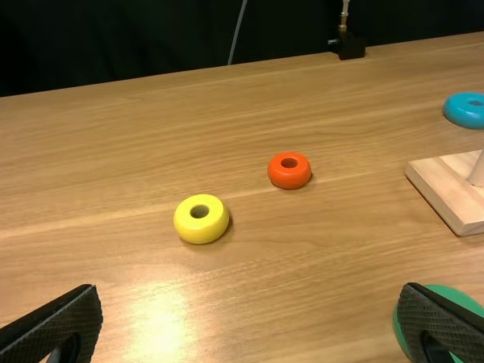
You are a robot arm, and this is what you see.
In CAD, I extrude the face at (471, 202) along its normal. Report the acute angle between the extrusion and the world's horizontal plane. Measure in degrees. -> 86°
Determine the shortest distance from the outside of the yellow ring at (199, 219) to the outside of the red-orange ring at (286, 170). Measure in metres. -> 0.059 m
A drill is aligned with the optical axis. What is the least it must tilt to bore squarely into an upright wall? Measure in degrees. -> 40°
